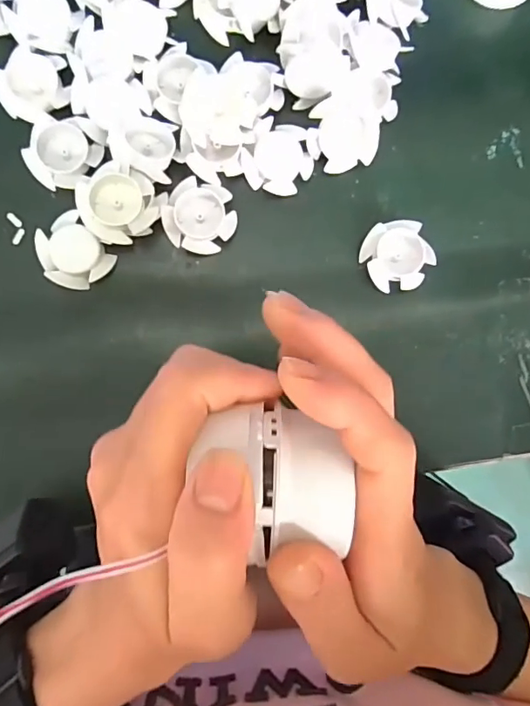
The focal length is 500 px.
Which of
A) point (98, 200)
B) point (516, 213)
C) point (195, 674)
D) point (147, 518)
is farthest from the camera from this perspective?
point (516, 213)

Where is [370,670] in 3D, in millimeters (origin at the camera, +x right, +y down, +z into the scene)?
(36, 109, 171)

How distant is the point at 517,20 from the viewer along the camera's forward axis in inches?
12.21

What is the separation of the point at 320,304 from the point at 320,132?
0.096 m

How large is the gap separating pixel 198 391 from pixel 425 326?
7.59 inches

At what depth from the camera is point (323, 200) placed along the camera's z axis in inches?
11.81

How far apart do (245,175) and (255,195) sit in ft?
0.042

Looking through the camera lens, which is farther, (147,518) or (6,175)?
(6,175)

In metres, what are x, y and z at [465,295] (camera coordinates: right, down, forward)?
(0.120, -0.034, 0.300)

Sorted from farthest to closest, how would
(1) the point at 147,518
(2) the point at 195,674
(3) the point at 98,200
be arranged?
(3) the point at 98,200
(2) the point at 195,674
(1) the point at 147,518

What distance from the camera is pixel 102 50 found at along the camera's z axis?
0.278m

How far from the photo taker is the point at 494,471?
3.531 feet

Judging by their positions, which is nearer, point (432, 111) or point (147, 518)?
point (147, 518)

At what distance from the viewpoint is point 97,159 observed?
0.280 meters

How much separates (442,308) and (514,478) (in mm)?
928

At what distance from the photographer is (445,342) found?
0.301 meters

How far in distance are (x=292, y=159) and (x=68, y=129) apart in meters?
0.129

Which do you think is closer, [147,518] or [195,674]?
[147,518]

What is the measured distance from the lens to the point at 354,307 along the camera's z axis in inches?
11.64

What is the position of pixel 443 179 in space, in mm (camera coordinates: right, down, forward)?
(108, -105, 303)

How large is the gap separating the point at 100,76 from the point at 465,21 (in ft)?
0.732

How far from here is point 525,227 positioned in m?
0.307

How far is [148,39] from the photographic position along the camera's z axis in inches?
11.04
